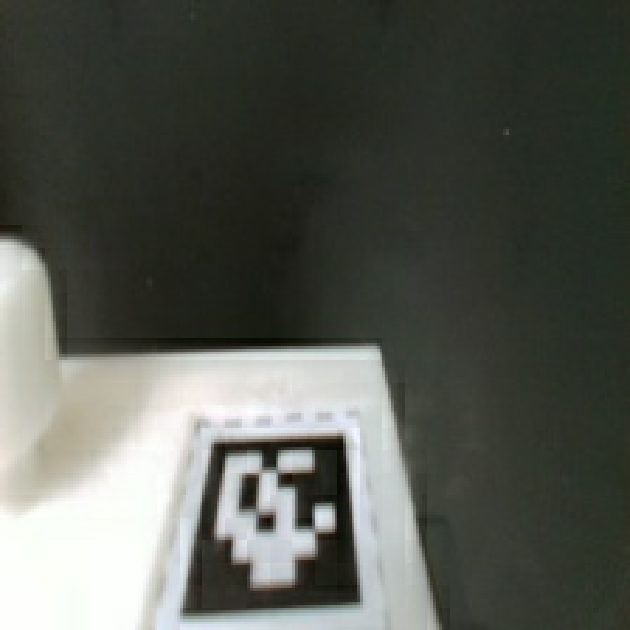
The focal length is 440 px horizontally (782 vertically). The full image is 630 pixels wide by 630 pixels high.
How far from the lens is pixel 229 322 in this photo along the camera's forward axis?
0.431 feet

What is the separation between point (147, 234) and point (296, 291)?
4.3 cm

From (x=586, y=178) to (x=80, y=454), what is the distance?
5.17 inches

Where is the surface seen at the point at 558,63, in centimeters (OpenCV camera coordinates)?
(6.3, -3.7, 11.8)

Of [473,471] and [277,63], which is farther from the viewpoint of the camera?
[473,471]

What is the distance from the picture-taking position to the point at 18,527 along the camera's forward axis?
0.227 feet

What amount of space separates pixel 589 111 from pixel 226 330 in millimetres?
107

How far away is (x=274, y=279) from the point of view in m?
0.129

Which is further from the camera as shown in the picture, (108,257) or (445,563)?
(445,563)

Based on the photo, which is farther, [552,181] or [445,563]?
[445,563]

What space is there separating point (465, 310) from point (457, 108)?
0.112 ft

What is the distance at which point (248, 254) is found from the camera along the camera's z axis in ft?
0.416

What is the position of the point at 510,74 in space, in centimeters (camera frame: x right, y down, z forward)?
(5.1, -3.5, 11.8)

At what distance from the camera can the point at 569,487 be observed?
149mm

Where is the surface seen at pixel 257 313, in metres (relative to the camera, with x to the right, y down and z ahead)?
(-0.018, 0.001, 0.131)

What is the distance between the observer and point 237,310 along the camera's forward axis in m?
0.131

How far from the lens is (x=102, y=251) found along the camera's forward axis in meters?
0.125

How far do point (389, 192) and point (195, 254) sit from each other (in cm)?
5.6

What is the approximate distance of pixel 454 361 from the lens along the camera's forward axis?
0.137 metres

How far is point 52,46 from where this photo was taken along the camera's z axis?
4.43 inches

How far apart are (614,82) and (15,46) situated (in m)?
0.157
